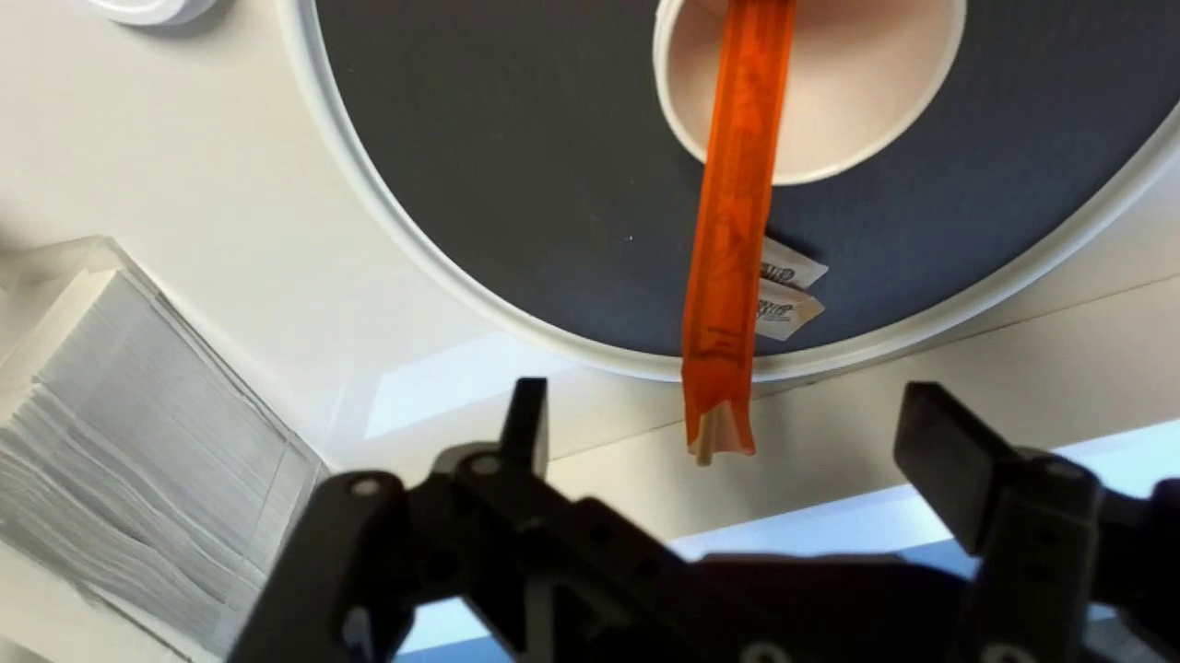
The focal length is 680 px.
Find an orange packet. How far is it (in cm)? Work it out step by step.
Position in the image: (719, 365)
Endpoints: (696, 227), (763, 233)
Size in the image = √((763 − 696)² + (233 − 227)²) = 67 px
Physical size ≈ 2.2 cm
Distance from the camera = focal length × physical size ÷ size in the image = 680 × 2.2 ÷ 67 = 22.3 cm
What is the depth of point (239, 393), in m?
0.526
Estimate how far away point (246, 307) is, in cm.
47.2
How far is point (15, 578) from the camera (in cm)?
36.2
